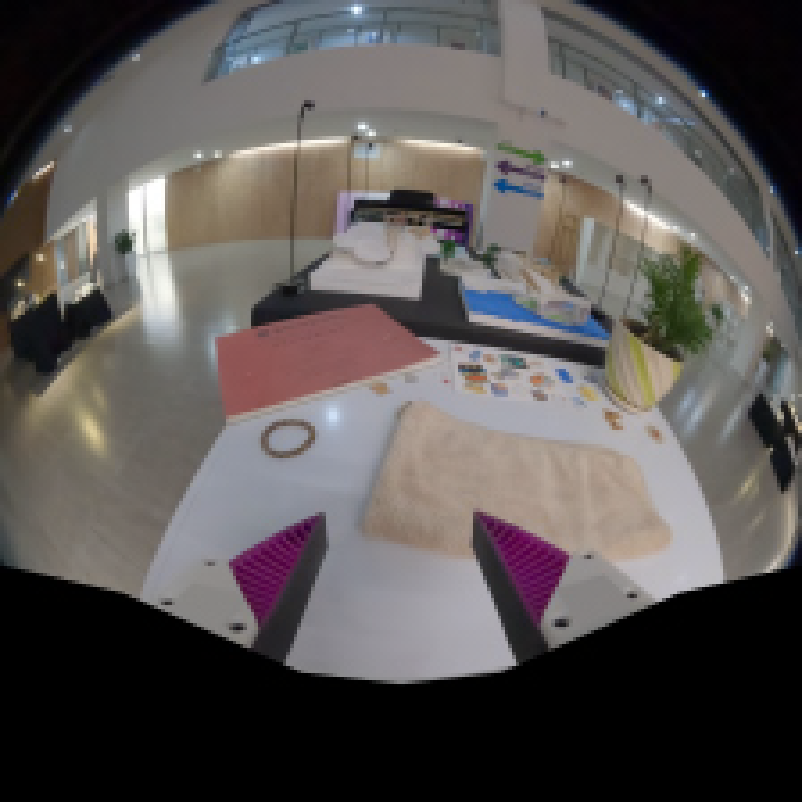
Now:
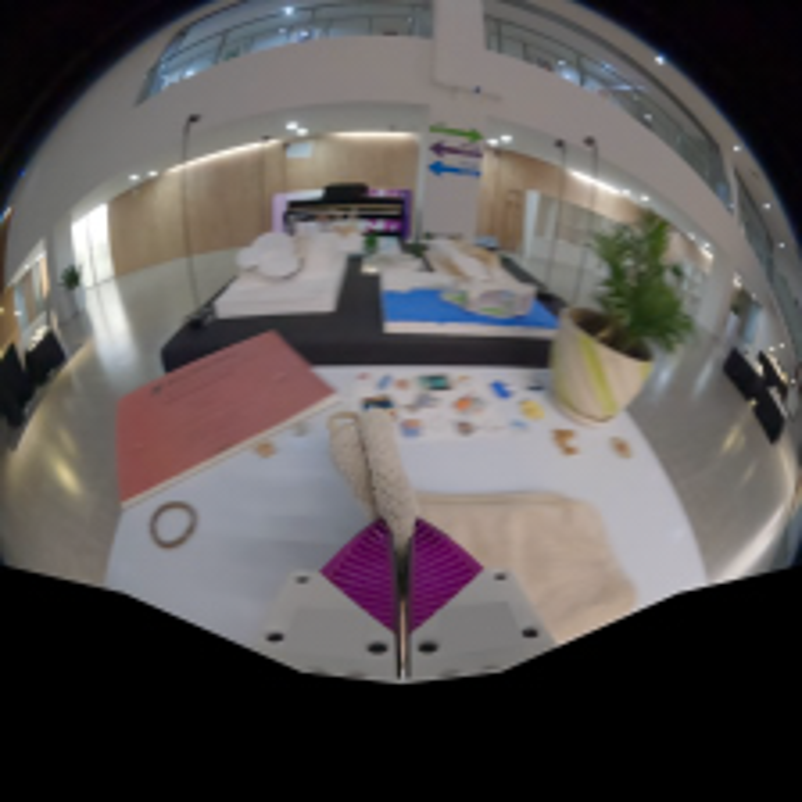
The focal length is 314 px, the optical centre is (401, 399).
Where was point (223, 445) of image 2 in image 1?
[341, 380]
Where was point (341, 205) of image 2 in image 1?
[407, 210]
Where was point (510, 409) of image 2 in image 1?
[572, 390]
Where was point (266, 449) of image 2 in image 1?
[382, 388]
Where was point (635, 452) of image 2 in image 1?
[665, 440]
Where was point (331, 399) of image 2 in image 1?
[435, 359]
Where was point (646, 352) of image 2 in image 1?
[678, 354]
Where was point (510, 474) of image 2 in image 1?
[574, 433]
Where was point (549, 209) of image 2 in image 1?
[603, 238]
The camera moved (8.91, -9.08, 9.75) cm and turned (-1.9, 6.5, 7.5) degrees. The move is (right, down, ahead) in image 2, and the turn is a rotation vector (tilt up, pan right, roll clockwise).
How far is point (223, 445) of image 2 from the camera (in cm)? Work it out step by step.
Same point in image 1: (341, 380)
Lens distortion: too large to triangulate
Depth by eye ≈ 36.8 cm
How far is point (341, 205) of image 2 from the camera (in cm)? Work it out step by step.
Same point in image 1: (407, 210)
Lens distortion: too large to triangulate
Depth by eye ≈ 298.6 cm
